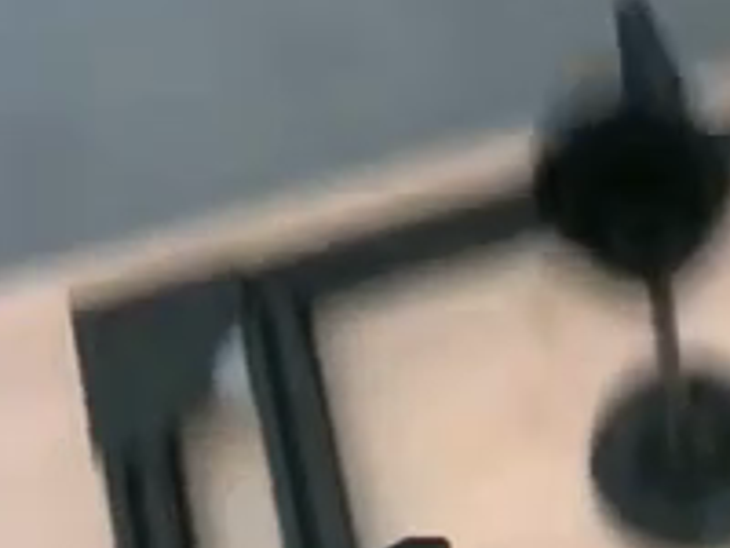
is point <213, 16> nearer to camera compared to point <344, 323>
nope
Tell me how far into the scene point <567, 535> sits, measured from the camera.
38.9 cm
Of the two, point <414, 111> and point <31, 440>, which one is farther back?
point <414, 111>
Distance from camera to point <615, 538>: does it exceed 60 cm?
nope
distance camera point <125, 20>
165.1 cm
